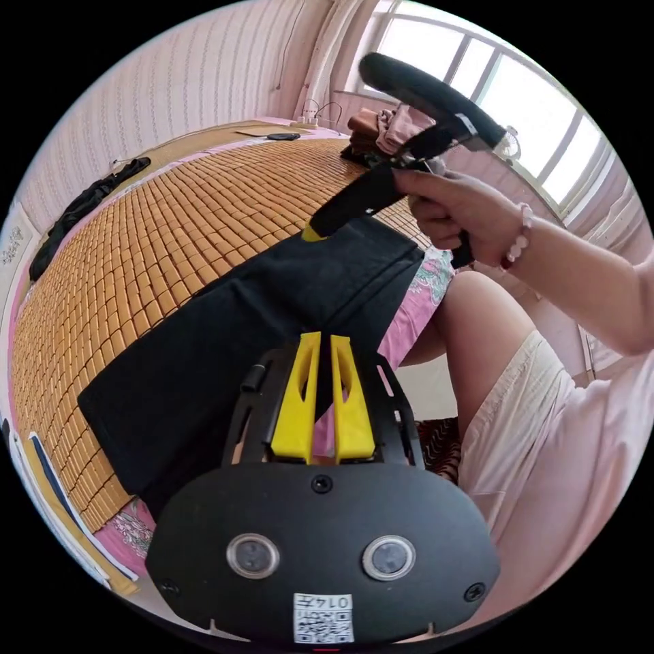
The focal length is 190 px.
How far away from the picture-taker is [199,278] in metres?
0.23

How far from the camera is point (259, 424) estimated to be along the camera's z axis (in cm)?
6.7

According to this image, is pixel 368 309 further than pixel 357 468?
Yes

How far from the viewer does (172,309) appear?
205mm

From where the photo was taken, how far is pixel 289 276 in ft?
0.80

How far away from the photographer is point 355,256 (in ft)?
0.95

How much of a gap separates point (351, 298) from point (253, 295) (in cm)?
12.5

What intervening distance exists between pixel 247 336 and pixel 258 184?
42.6cm

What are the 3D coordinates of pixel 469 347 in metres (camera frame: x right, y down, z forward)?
(0.242, 0.024, 0.279)

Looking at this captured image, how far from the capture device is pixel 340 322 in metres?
0.23

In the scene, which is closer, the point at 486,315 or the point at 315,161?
the point at 486,315

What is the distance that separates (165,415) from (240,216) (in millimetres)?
351

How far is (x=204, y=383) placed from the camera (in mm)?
168

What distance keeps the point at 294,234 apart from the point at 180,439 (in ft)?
1.10

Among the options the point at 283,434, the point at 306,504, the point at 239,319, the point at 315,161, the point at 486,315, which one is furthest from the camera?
the point at 315,161

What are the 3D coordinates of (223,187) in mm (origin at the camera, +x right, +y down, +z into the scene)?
(-265, -367, 352)

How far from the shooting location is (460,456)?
21.6 centimetres

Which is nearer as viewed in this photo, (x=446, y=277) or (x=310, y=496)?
(x=310, y=496)

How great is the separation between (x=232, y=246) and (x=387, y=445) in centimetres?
33.1

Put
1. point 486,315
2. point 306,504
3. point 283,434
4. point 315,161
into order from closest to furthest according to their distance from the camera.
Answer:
point 306,504 → point 283,434 → point 486,315 → point 315,161

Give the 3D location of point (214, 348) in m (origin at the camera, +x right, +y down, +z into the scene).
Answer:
(-0.123, 0.016, 0.185)

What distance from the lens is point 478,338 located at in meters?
0.27

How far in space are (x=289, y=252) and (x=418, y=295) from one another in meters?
0.23
